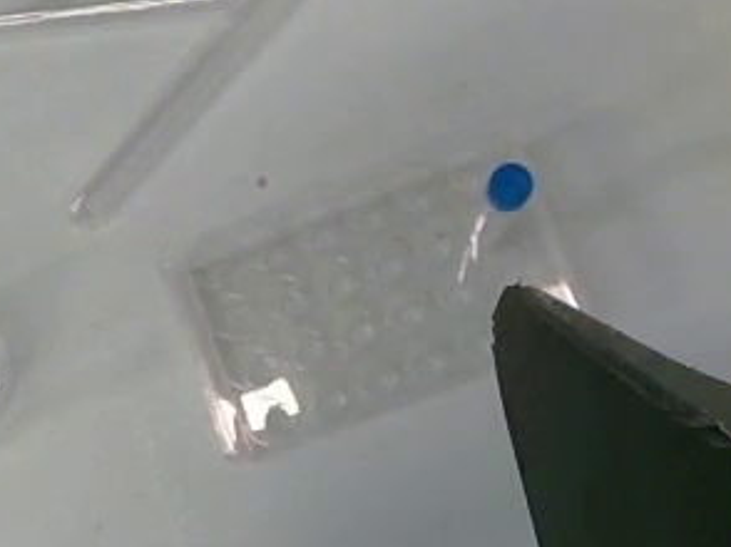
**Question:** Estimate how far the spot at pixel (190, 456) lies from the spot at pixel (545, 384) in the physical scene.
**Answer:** In the real scene, the spot at pixel (545, 384) and the spot at pixel (190, 456) are separated by 0.250 metres, point to point.

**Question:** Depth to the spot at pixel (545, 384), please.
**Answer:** The spot at pixel (545, 384) sits 0.133 metres from the camera.

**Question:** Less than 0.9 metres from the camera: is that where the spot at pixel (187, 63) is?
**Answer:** Yep

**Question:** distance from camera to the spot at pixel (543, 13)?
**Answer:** Seen from the camera, the spot at pixel (543, 13) lies at a depth of 0.386 metres.

